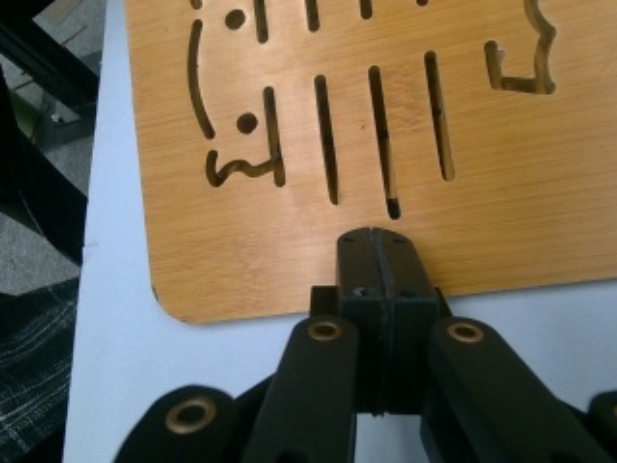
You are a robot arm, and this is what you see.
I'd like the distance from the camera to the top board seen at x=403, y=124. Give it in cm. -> 11.8
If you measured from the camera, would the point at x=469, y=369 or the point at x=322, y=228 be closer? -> point at x=469, y=369
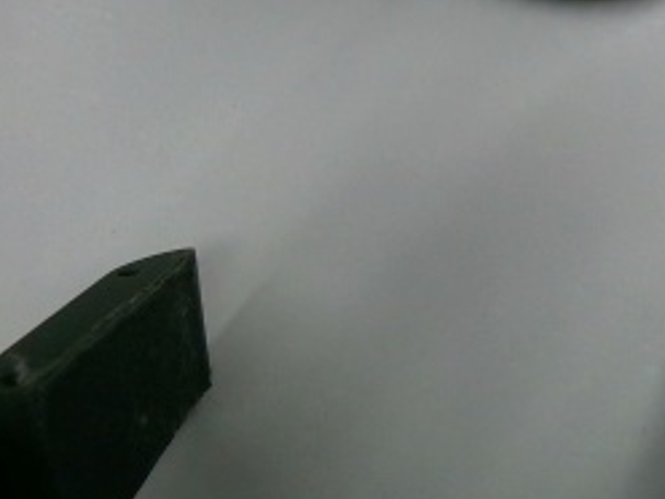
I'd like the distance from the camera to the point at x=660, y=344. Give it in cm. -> 9.3
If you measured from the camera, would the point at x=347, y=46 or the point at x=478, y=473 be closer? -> point at x=478, y=473
